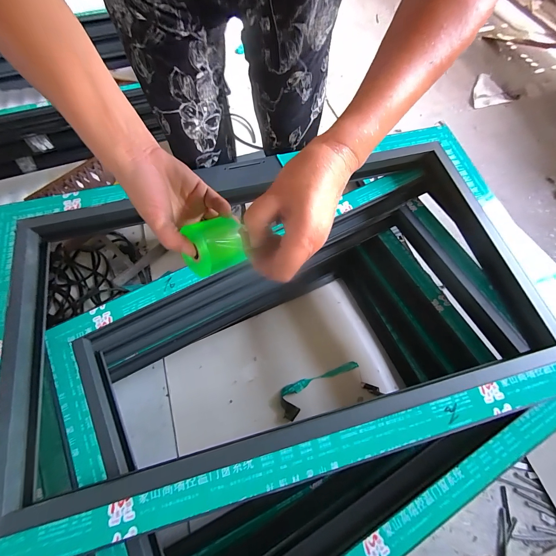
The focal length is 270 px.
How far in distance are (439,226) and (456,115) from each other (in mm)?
1209

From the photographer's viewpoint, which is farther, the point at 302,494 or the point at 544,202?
the point at 544,202

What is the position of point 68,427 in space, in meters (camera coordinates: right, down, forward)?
(-0.341, 0.244, 0.447)

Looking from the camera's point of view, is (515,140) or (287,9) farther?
(515,140)

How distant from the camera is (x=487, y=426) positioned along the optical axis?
50.6 cm

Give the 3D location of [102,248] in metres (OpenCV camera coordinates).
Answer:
(-0.646, -0.110, 1.008)

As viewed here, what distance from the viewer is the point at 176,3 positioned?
0.38 metres

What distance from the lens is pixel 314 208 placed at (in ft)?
0.73

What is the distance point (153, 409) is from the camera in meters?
0.81

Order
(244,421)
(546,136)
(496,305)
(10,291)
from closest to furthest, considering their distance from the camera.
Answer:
(10,291) → (496,305) → (244,421) → (546,136)

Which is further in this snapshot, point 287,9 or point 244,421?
point 244,421

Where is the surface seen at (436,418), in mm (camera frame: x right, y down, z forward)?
(235, 208, 405)

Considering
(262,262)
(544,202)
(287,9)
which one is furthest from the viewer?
(544,202)

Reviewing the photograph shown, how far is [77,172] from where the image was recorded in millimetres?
812

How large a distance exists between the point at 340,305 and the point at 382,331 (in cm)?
17.4

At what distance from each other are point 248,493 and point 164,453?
51.6cm

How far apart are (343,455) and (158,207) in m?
0.40

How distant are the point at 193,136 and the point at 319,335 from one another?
66.4 cm

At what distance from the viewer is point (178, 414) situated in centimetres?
81.1

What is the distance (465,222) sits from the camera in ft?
1.93

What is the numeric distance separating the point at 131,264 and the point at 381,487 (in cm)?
95.5

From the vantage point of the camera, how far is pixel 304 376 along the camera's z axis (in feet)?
2.76

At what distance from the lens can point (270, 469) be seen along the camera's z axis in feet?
1.23
